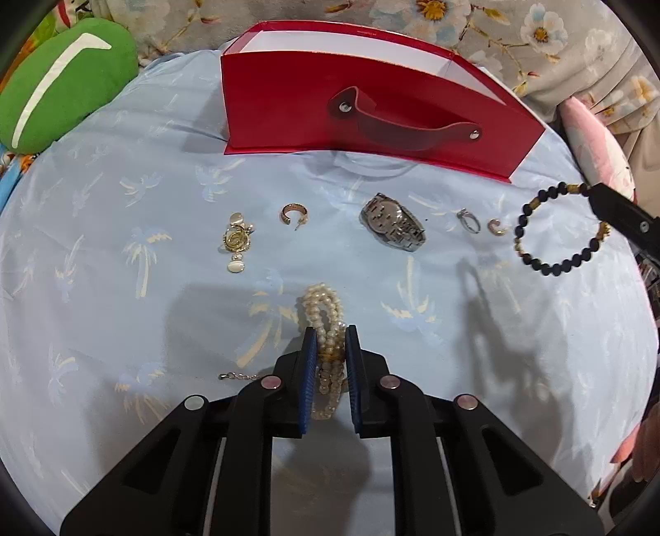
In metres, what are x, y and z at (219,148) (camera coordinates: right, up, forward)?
(-0.100, 0.109, 0.198)

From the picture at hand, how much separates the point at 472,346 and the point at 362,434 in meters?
0.111

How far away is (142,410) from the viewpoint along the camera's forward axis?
3.75 inches

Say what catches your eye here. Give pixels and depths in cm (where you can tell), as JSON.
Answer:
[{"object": "watch", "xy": [392, 227], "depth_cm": 16.4}, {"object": "bed sheet", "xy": [123, 313], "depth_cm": 11.9}, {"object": "darker red strap handle", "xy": [408, 132], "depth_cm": 15.8}, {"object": "hoop earring", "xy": [294, 213]}, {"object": "round cushion", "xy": [62, 78]}, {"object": "pearl bracelet", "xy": [324, 313]}]

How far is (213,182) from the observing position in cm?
17.6

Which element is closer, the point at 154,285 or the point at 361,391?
the point at 361,391

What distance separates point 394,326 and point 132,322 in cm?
15.9

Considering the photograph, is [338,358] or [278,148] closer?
[338,358]

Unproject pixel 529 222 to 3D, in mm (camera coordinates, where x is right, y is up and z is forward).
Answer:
(223, 51, 216)

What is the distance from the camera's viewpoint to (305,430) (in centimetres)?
6.6

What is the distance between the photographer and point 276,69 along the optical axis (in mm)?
136

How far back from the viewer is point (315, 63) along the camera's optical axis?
136 mm

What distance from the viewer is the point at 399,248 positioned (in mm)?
168

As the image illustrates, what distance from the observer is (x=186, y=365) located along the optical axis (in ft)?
0.373

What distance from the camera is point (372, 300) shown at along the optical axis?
0.483 feet

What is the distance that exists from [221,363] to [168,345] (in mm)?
34

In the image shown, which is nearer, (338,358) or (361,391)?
(361,391)

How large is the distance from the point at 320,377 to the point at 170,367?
8.3cm
